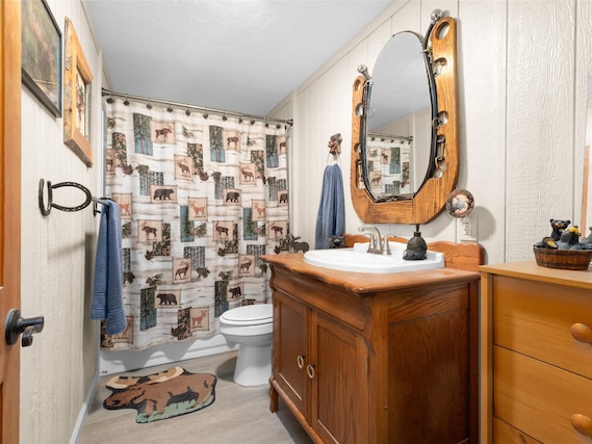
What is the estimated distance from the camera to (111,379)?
222 centimetres

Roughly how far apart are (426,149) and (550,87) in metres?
0.51

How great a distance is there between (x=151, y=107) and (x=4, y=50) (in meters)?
2.00

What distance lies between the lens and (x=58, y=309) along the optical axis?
1.21 m

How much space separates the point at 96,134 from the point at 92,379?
1.63 meters

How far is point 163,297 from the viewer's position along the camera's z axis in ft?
7.91

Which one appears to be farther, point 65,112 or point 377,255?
point 377,255

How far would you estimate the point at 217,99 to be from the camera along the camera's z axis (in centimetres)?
297

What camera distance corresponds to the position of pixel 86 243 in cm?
178

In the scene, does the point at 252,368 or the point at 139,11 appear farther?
the point at 252,368

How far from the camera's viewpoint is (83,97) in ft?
5.20

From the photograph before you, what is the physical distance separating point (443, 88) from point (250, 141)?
70.8 inches

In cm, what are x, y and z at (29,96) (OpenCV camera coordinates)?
(-80, -38, 90)

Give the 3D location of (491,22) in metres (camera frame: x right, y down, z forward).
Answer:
(0.80, -0.82, 1.18)

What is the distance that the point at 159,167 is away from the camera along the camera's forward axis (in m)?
2.41

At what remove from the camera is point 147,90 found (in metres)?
2.83

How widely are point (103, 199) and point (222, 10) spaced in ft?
4.28

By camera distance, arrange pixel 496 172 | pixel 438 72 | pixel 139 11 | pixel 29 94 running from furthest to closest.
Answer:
1. pixel 139 11
2. pixel 438 72
3. pixel 496 172
4. pixel 29 94

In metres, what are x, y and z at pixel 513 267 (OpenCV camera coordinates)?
(0.63, 0.13, 0.83)

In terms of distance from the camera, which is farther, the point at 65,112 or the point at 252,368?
the point at 252,368

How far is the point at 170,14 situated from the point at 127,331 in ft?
7.31

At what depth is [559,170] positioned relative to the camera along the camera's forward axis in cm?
99

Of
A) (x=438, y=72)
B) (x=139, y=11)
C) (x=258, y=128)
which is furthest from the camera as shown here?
(x=258, y=128)
